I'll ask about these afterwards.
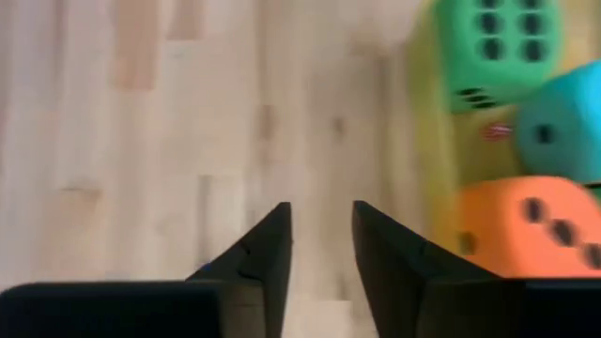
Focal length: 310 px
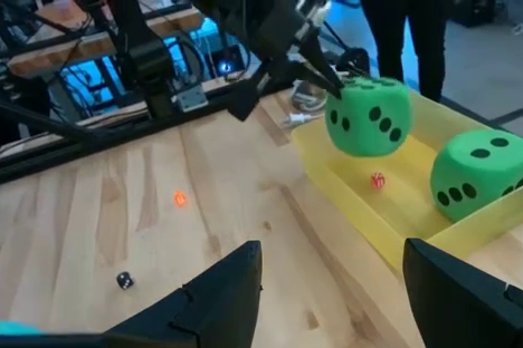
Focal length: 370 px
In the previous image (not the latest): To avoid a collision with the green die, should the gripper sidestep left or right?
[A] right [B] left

[B] left

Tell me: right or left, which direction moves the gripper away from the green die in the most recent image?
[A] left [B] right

[A] left

